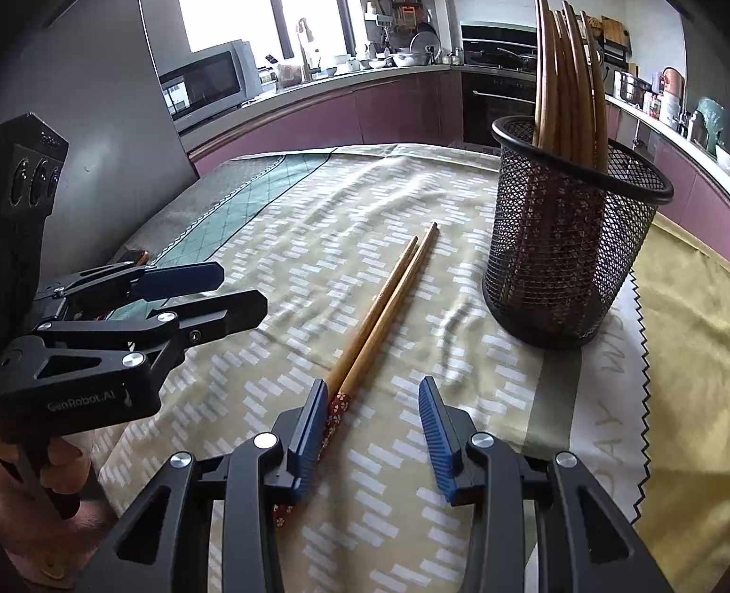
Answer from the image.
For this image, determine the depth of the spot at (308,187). 30.1 cm
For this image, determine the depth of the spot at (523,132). 11.6 cm
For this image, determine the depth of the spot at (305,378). 14.3 cm
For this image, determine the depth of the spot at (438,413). 9.3 cm
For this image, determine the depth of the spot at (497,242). 13.2 cm
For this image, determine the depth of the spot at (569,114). 9.9 cm
